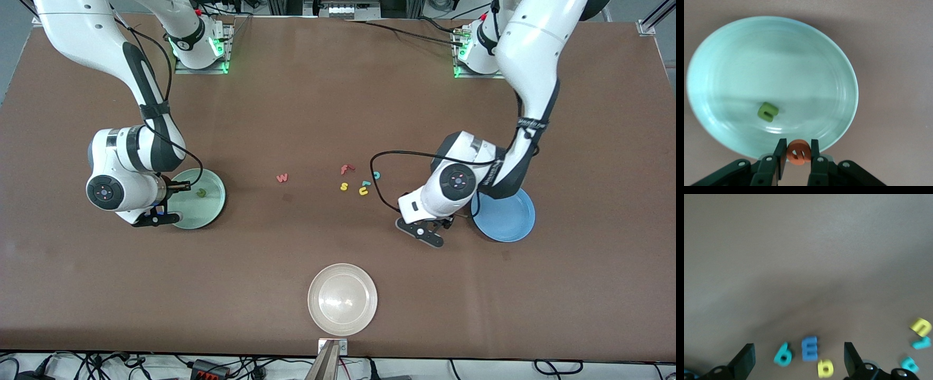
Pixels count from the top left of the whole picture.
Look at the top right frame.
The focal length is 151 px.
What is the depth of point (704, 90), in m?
0.177
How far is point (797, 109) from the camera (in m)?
0.211
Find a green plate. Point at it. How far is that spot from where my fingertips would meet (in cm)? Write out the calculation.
Where the fingertips would meet: at (799, 148), depth ≈ 16.4 cm
Green plate: at (730, 58), depth ≈ 17.2 cm
Forward = object depth - fingertip depth = 17.2 - 16.4 = 0.8 cm
Right of the fingertips ≈ -8.0 cm
Down from the fingertips ≈ -10.1 cm
Distance = √(forward² + right² + down²) = √(0.8² + (-8.0)² + (-10.1)²) = 12.9 cm
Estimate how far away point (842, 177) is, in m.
0.104
